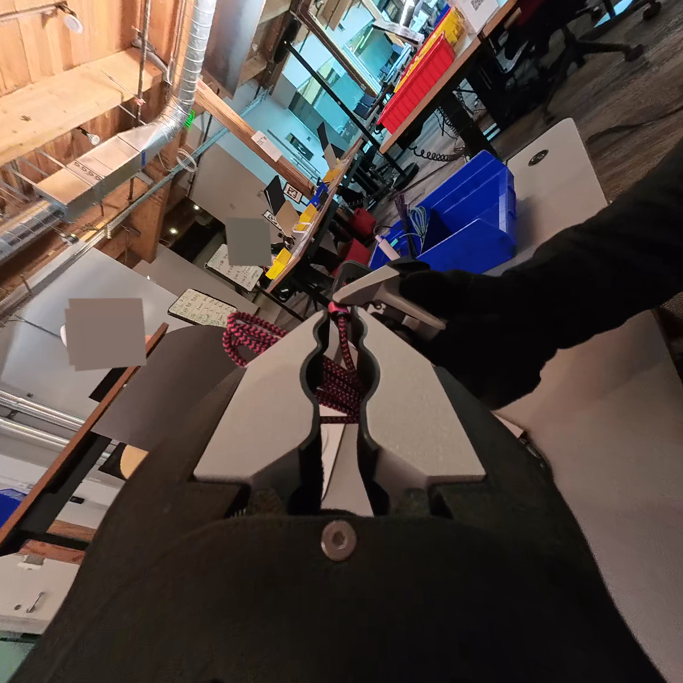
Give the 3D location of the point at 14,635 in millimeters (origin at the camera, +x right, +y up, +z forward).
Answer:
(-3529, -3176, 3092)

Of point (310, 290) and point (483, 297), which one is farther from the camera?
point (310, 290)

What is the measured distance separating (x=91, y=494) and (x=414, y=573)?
4383 millimetres

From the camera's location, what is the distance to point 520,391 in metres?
0.206

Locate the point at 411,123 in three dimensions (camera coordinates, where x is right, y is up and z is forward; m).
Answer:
(0.377, 1.182, 1.553)

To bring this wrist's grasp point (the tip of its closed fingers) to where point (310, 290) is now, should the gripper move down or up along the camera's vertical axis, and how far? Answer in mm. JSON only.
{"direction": "up", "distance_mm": 502}

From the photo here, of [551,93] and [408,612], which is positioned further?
[551,93]

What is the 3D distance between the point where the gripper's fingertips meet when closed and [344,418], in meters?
0.058

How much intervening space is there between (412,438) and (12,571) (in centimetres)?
449.2

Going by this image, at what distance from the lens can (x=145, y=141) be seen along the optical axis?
135.65 inches

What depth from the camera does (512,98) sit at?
2.092 m

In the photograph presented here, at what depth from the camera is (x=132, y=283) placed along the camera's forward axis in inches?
173.65

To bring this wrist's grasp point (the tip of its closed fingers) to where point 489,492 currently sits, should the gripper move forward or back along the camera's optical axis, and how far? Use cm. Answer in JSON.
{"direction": "back", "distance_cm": 9.2}

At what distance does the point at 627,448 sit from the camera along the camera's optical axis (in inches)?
9.54

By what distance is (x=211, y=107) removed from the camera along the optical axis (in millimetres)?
3966

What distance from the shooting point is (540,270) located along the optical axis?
22.3 centimetres

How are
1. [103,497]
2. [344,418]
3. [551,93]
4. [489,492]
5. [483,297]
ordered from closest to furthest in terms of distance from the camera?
[489,492] < [344,418] < [483,297] < [551,93] < [103,497]

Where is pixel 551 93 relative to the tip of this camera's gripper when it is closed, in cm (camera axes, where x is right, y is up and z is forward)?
(135.7, 158.5, 169.7)

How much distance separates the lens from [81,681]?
36mm

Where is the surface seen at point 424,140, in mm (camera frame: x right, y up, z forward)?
(1182, 2844, 4059)

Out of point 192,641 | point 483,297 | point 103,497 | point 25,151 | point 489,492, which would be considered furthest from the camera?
point 103,497

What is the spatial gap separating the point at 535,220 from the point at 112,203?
19.989 feet

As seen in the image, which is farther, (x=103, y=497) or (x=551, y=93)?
(x=103, y=497)

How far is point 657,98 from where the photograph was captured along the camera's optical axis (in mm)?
1265

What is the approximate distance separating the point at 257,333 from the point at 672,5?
9.434 feet

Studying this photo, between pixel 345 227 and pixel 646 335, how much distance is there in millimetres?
3715
